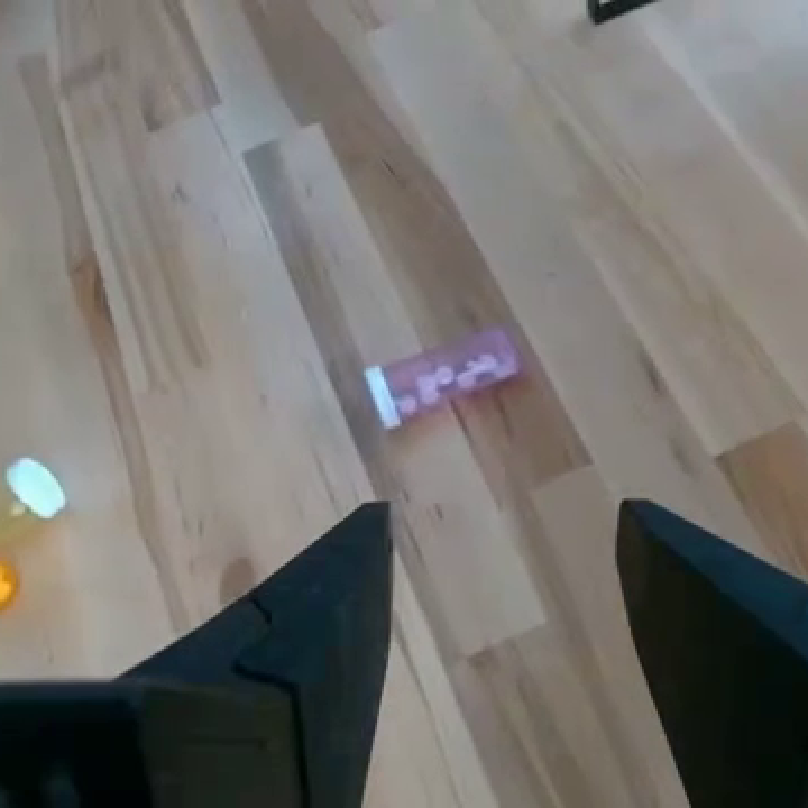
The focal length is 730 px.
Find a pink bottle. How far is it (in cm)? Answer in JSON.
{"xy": [416, 382], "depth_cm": 31.4}
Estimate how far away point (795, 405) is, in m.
0.297
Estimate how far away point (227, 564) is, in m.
0.298
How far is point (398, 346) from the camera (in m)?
0.327
